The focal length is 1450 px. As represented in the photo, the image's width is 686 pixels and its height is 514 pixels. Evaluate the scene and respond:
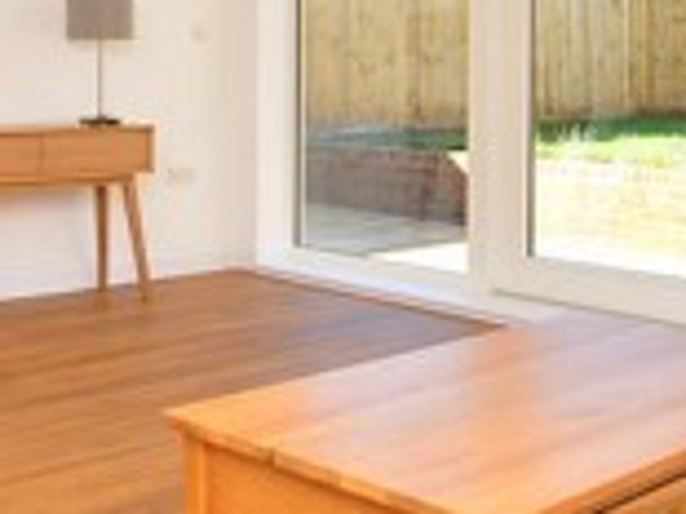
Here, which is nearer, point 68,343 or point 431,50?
point 68,343

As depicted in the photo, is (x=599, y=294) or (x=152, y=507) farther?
(x=599, y=294)

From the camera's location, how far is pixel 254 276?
21.0 ft

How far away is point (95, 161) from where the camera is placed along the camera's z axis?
558 centimetres

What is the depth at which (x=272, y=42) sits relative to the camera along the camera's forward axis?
649cm

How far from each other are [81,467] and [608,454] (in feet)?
5.68

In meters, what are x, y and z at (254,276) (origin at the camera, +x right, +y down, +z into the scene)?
(-0.40, 0.09, 6.40)

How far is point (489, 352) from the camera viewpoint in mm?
2699

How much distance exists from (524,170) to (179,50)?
5.69ft

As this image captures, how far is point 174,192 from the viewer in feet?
21.1

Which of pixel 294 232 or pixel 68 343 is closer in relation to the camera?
pixel 68 343

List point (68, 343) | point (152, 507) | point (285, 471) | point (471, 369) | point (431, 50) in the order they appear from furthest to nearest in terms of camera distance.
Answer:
point (431, 50) → point (68, 343) → point (152, 507) → point (471, 369) → point (285, 471)

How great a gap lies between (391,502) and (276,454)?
0.21 metres

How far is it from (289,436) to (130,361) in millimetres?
2680

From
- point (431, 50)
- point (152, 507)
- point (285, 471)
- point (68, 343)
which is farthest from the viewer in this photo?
point (431, 50)

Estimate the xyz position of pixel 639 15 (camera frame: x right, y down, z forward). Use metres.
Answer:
(1.01, -0.84, 5.13)

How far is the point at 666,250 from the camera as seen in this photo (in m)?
5.16

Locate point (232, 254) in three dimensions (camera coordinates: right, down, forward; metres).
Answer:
(-0.52, -0.01, 6.65)

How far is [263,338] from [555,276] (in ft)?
3.78

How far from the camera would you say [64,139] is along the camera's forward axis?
5.47 metres

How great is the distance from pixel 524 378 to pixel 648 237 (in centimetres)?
282

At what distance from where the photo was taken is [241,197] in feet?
21.7

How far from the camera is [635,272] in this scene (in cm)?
522
